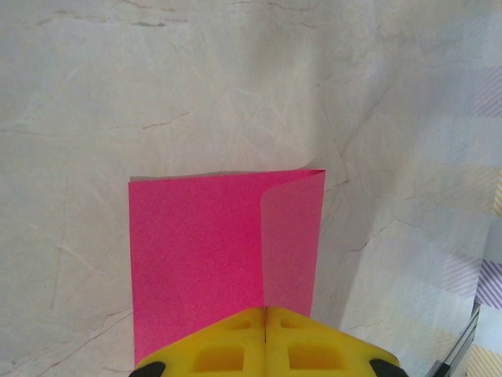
If the gripper moves 0.068 meters in the direction it points, is it still short of the creased magenta-pink paper sheet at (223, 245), or not? Answer in JSON.
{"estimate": false}
Sighting down the gripper, is the creased magenta-pink paper sheet within 0.027 meters of that line? Answer in JSON.
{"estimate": true}
